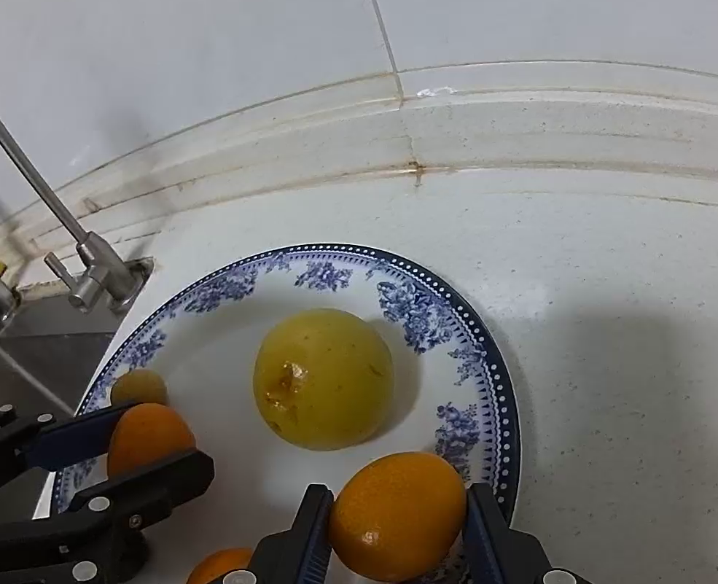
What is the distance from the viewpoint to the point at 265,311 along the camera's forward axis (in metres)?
0.216

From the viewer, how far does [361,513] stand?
0.093m

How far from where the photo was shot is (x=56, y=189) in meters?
0.387

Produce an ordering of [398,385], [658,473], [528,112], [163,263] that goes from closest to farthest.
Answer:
[658,473]
[398,385]
[528,112]
[163,263]

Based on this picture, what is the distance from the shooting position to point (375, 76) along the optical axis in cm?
24.8

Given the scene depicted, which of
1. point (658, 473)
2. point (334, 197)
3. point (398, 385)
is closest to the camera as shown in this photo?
point (658, 473)

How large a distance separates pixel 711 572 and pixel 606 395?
0.245ft

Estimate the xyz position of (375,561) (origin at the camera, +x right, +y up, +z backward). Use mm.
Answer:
(3, -61, -89)

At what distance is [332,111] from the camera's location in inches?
10.57

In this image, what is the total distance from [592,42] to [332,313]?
0.653 ft

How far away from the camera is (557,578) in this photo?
0.205ft

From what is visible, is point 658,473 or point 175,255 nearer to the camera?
point 658,473

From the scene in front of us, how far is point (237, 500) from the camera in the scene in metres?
0.153

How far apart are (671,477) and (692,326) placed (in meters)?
0.068

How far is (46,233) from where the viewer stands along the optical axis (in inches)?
16.90

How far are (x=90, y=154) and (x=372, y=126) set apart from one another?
0.264m

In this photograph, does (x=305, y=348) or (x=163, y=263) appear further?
(x=163, y=263)

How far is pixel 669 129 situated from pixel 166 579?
326 mm

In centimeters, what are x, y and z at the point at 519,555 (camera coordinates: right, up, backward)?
(3.1, -5.0, -7.3)

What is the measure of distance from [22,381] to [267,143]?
11.64 inches

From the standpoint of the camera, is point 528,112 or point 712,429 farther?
point 528,112

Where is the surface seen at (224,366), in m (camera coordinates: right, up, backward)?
(-0.063, -0.033, -0.203)

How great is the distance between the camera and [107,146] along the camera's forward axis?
13.04 inches
